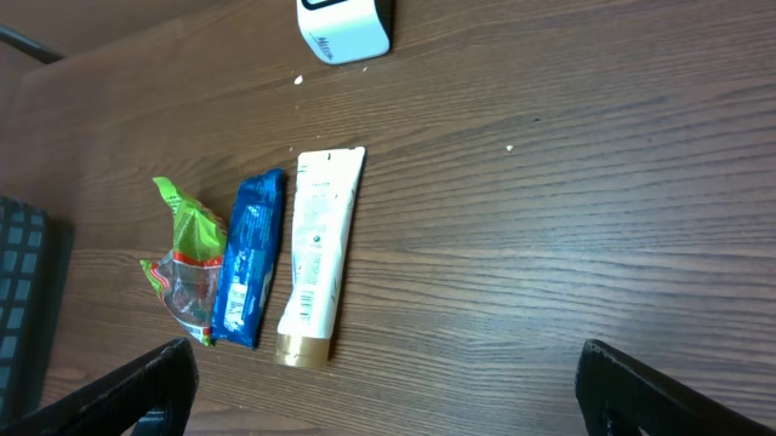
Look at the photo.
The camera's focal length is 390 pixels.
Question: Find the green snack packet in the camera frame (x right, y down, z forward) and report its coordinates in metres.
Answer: (-0.202, 0.059, 0.398)

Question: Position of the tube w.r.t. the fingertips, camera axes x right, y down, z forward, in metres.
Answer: (-0.055, -0.083, 0.306)

